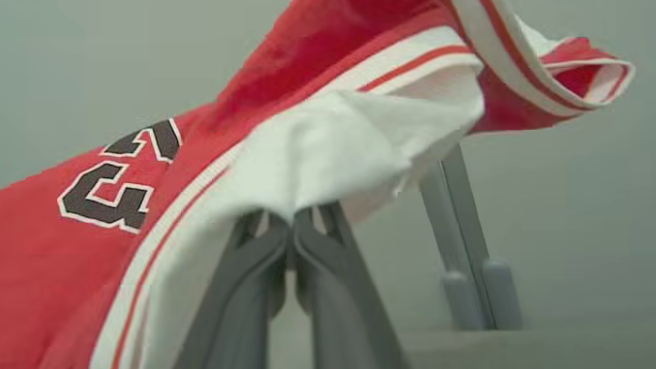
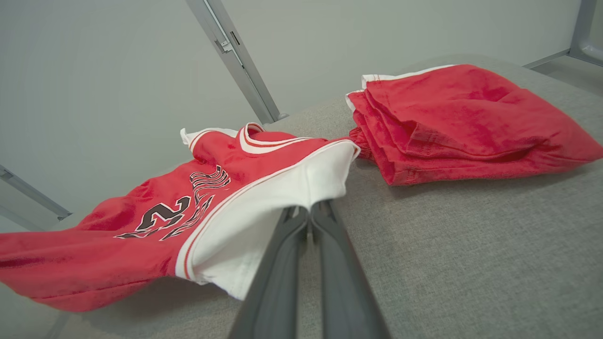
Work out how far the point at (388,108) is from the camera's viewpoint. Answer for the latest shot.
From the lens, the point at (388,108) is about 20.8 cm away.
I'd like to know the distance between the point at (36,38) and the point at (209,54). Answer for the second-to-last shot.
A string stretched from the point at (36,38) to the point at (209,54) would measure 27.4 cm.
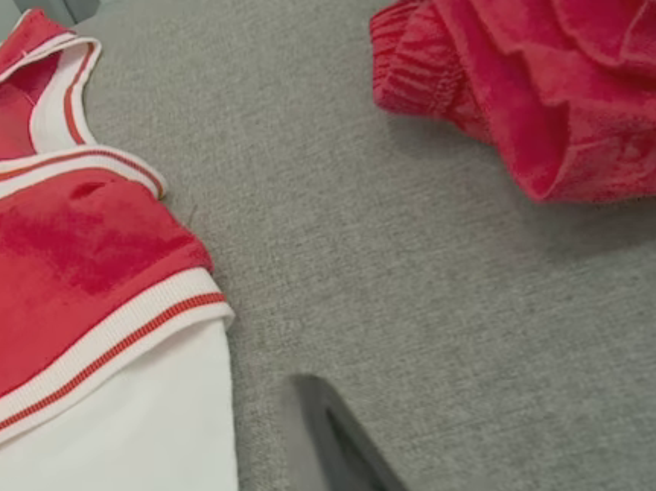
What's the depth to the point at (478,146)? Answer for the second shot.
Looking through the camera, the point at (478,146) is about 16.9 cm away.
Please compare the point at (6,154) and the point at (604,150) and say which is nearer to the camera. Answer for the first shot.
Comparing how far the point at (6,154) and the point at (604,150) are from the camera, the nearer is the point at (604,150).
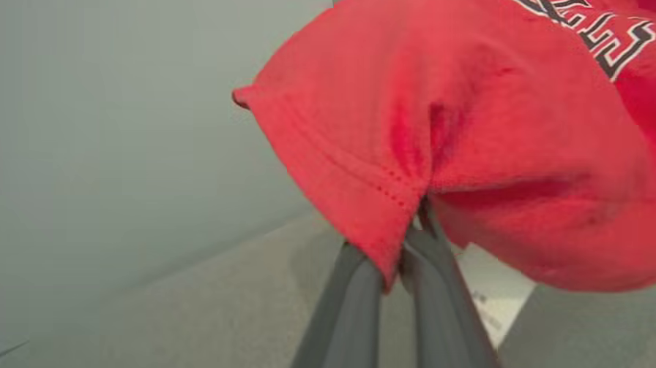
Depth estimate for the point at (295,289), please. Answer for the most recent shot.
The range from the camera to the point at (295,289) is 38.9 cm.
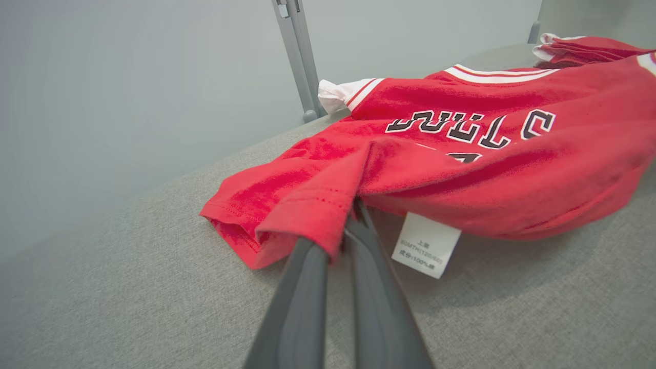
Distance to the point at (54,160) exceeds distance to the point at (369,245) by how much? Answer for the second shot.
The point at (54,160) sits deeper in the scene than the point at (369,245), by 57.5 cm.
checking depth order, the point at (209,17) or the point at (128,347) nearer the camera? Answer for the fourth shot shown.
Checking the point at (209,17) against the point at (128,347), the one with less depth is the point at (128,347).
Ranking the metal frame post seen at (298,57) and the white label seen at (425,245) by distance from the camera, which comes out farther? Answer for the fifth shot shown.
Between the metal frame post seen at (298,57) and the white label seen at (425,245), the one lying at greater depth is the metal frame post.
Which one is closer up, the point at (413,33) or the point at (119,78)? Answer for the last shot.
Comparing the point at (413,33) and the point at (119,78), the smaller distance from the camera belongs to the point at (119,78).
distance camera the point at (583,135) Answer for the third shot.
The point at (583,135) lies at roughly 15.8 cm from the camera.
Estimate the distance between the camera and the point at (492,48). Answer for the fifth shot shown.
The estimated depth of the point at (492,48) from the camera is 86.6 cm.
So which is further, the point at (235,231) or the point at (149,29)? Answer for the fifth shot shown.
Of the point at (235,231) and the point at (149,29), the one farther from the camera is the point at (149,29).
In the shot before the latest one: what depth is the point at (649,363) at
The distance from the camera to the point at (649,363) is 26.6 cm.
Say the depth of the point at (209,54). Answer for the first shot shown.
The point at (209,54) sits 53.1 cm from the camera.
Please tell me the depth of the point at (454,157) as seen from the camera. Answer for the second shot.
Relative to the camera, the point at (454,157) sits at a depth of 16.9 cm.
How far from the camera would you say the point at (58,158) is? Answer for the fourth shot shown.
The distance from the camera to the point at (58,158) is 54.6 cm.
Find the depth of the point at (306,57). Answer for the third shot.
The point at (306,57) appears at a camera distance of 26.7 cm.
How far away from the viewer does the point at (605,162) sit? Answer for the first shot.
The point at (605,162) lies at roughly 53.0 cm from the camera.
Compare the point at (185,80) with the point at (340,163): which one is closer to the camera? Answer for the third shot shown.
Depth-wise, of the point at (185,80) and the point at (340,163), the nearer is the point at (340,163).
